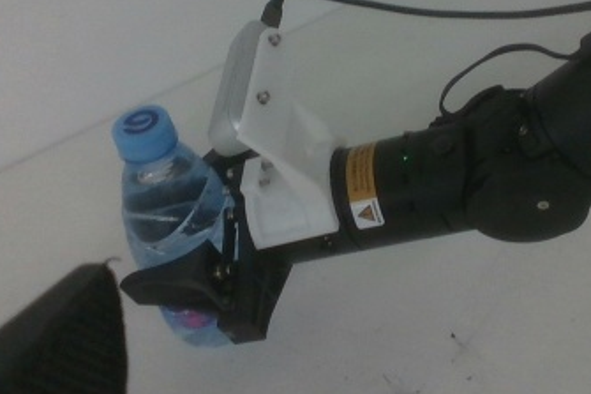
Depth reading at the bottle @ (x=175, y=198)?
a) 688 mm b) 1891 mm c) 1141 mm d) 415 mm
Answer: d)
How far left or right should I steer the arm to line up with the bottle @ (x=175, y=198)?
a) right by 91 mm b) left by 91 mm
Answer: b)
